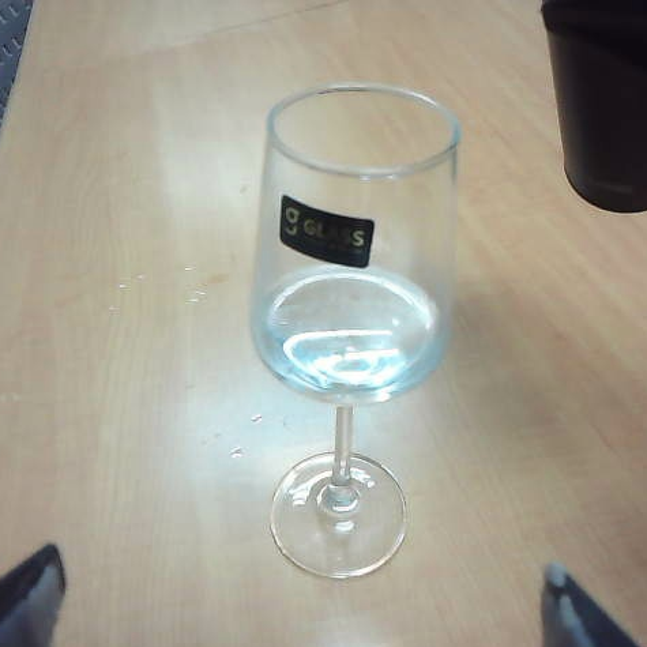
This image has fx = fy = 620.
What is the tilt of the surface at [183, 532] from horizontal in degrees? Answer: 0°
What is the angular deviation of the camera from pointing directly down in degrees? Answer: 47°
